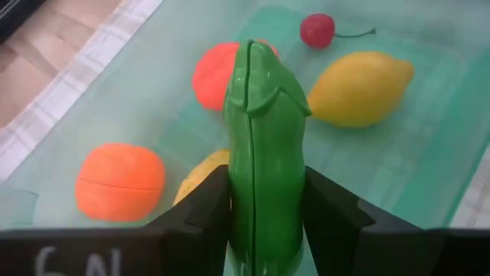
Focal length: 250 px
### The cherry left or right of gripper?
right

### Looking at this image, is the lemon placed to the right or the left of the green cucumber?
right

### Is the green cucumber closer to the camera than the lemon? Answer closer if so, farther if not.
closer

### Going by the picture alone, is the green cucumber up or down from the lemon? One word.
down

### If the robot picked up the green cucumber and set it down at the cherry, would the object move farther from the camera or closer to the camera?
farther

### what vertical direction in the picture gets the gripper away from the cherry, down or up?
down

